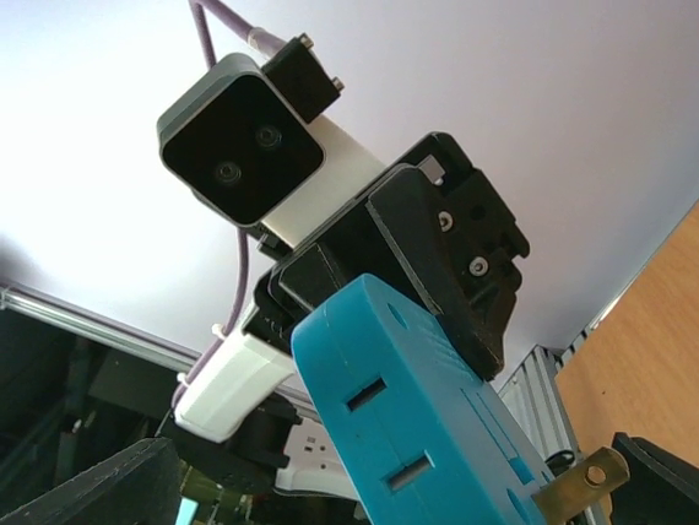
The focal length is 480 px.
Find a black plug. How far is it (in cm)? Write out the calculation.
Location: (296, 72)
Edges: (282, 96), (320, 64)
Apparent size = sqrt((320 - 282)^2 + (96 - 64)^2) = 50 px
Physical size: about 1.6 cm
Depth = focal length * physical size / apparent size = 480 * 1.6 / 50 = 15.4 cm
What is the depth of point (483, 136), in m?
0.624
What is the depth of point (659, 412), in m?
0.504
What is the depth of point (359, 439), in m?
0.069
